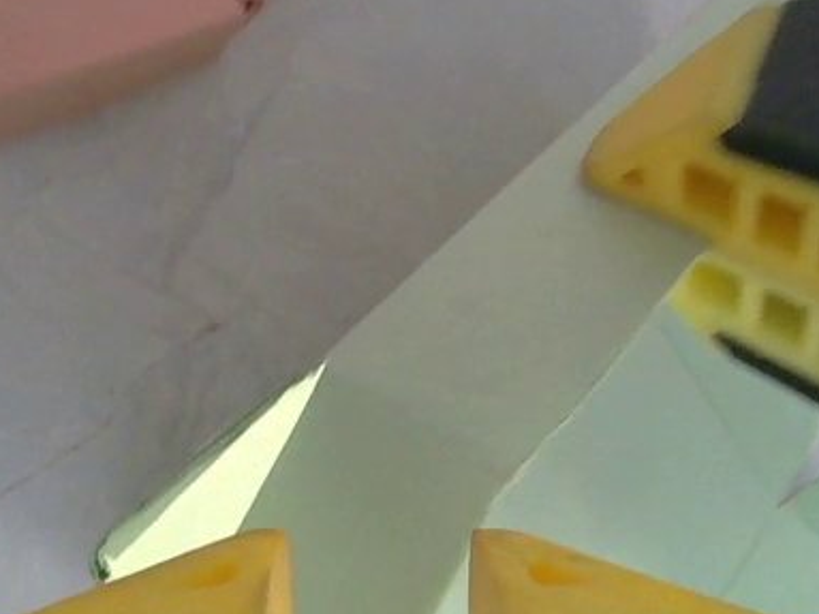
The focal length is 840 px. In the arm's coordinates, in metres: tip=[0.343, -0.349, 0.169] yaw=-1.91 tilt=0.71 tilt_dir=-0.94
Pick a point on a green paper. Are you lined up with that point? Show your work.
Green paper: pixel (420, 448)
Spot straight below the gripper: (264, 513)
Gap right in the image: about 0.016 m
Gap up in the image: about 0.011 m
Image right, in the arm's axes = (cos(yaw), sin(yaw)) = (cos(-1.91), sin(-1.91)) = (-0.333, -0.943)
Image up, in the arm's axes = (-sin(yaw), cos(yaw)) = (0.943, -0.333)
Move = gap right * image right + gap up * image up = 0.016 * (-0.333, -0.943) + 0.011 * (0.943, -0.333) = (0.005, -0.019) m
Goal = tip + move = (0.343, -0.349) + (0.005, -0.019) = (0.348, -0.368) m
Distance to move = sqrt(0.005^2 + (-0.019)^2) = 0.01965 m
Lined up (within 0.02 m)? 0.01965 < 0.02, so yes
